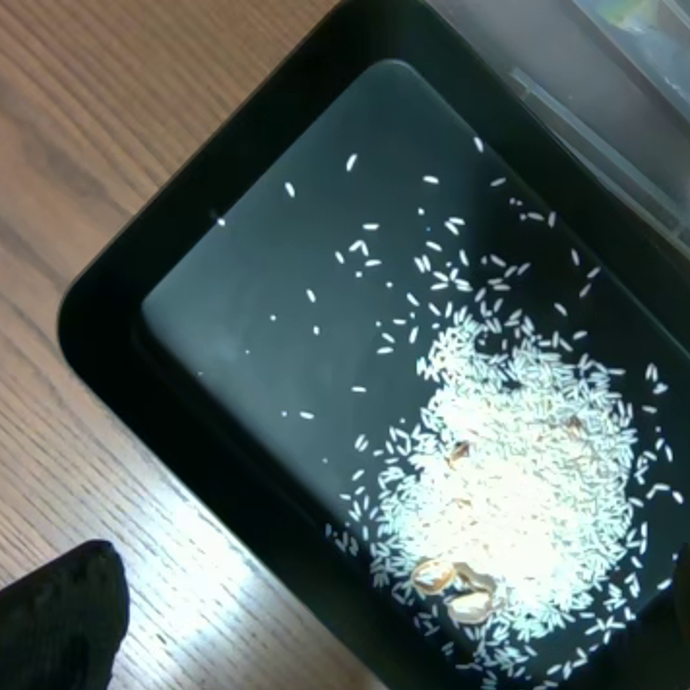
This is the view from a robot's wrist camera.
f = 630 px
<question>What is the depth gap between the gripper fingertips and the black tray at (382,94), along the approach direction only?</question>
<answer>8.3 inches</answer>
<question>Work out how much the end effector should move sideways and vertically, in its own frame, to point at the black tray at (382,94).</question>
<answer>0.2 inches left / 2.1 inches up</answer>
